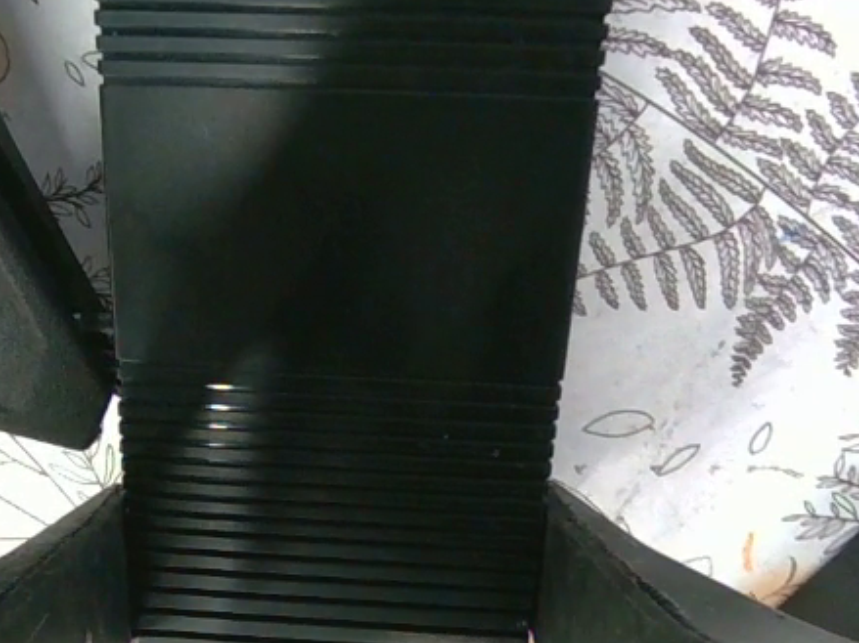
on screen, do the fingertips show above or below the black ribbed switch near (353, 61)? below
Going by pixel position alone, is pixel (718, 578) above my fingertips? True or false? false
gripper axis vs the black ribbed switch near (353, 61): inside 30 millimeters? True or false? false
